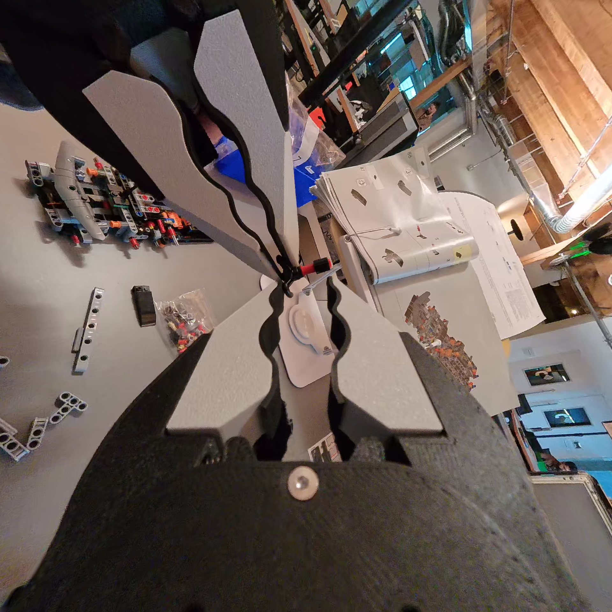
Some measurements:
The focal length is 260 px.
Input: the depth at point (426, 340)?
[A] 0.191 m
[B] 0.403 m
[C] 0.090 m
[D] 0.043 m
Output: B
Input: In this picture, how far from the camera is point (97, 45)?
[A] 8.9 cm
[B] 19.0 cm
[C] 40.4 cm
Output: A
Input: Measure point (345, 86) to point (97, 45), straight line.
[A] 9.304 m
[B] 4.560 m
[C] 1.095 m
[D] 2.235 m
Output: B
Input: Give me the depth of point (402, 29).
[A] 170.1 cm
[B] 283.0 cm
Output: A
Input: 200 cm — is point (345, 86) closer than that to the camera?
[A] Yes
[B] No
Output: B
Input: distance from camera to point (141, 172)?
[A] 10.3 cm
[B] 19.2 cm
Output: A
